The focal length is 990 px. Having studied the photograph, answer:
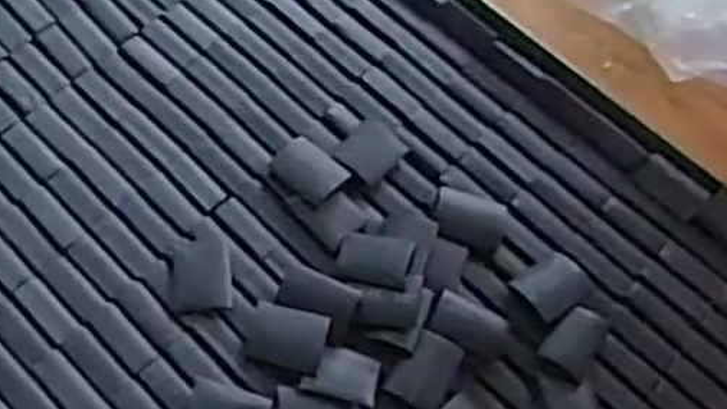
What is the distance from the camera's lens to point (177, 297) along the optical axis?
42.7 cm

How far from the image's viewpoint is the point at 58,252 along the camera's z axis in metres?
0.424

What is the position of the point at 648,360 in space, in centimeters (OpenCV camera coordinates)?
(12.0, 6.7, 46.2)

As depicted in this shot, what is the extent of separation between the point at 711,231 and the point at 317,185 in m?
0.189

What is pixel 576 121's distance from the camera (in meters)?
0.511

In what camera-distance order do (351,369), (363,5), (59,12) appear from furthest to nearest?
(363,5), (59,12), (351,369)

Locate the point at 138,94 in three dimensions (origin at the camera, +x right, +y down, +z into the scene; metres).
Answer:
(-0.108, -0.053, 0.468)

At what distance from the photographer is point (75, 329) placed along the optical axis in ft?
1.348

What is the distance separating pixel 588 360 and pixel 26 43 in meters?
0.295

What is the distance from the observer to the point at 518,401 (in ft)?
1.445

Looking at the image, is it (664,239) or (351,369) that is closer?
(351,369)

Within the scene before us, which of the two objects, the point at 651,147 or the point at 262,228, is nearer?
the point at 262,228

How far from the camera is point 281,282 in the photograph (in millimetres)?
434

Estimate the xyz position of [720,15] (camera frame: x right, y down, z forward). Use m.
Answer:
(0.185, -0.101, 0.559)

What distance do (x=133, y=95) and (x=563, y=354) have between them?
0.226m

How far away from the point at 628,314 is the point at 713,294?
0.157 ft

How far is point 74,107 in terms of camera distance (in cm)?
45.6

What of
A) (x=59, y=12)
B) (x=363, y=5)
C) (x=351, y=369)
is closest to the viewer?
(x=351, y=369)

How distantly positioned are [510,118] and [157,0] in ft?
0.610

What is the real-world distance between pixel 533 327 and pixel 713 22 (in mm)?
215

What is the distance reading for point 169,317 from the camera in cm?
42.4

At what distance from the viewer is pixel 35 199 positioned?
0.433 metres

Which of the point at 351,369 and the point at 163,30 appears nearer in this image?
the point at 351,369
